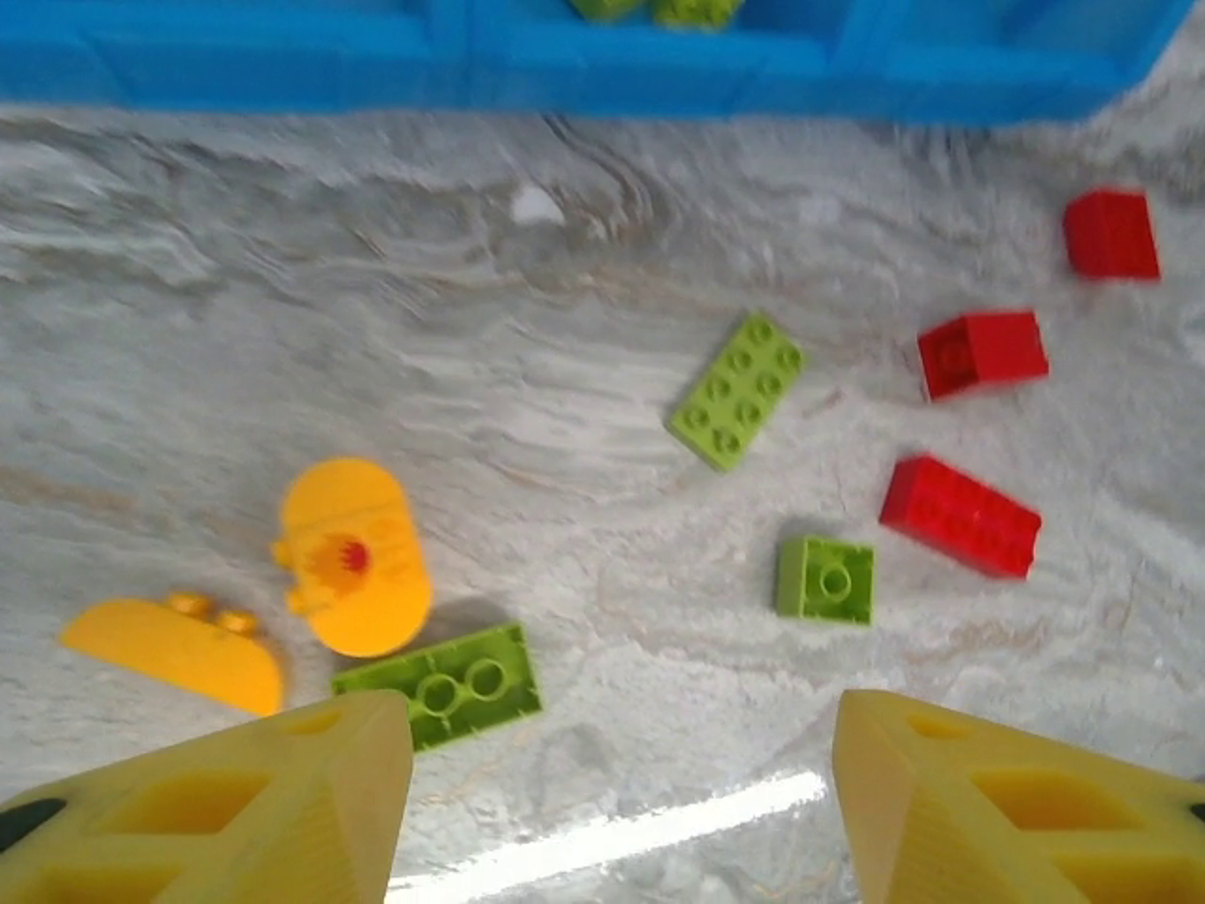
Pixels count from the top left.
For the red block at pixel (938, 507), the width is 1.3 inches.
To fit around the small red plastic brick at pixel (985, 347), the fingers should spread 1.2 inches.
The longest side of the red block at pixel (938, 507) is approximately 2.6 inches.
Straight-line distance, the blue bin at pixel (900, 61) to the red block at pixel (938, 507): 7.1 inches.
